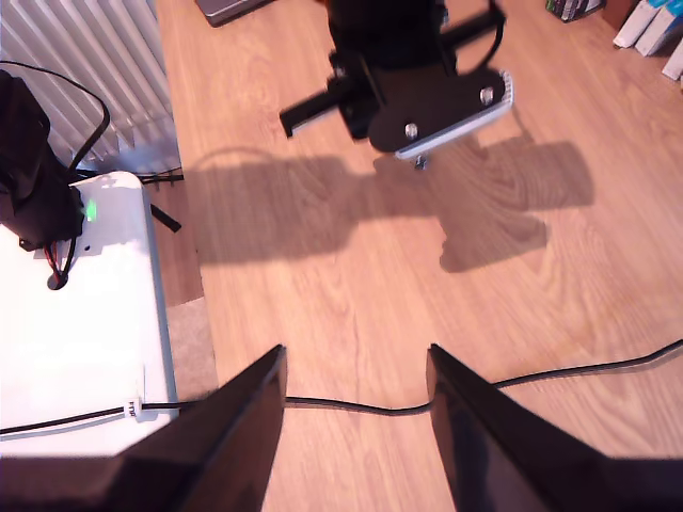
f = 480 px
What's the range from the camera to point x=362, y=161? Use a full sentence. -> From the look of it, point x=362, y=161 is 46.8 cm from the camera.
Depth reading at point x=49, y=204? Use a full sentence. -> The distance from the camera to point x=49, y=204 comes out to 42.4 cm.
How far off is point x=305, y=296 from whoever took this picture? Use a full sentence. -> Measured from the camera, point x=305, y=296 is 41.3 cm away.
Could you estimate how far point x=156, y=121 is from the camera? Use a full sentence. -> The camera sees point x=156, y=121 at a depth of 107.6 cm.
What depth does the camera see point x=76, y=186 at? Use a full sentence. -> The z-distance from the camera to point x=76, y=186 is 49.7 cm.
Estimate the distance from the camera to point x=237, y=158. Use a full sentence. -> The depth of point x=237, y=158 is 48.6 cm.
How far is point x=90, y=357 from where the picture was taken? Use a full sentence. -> The range from the camera to point x=90, y=357 is 41.6 cm.
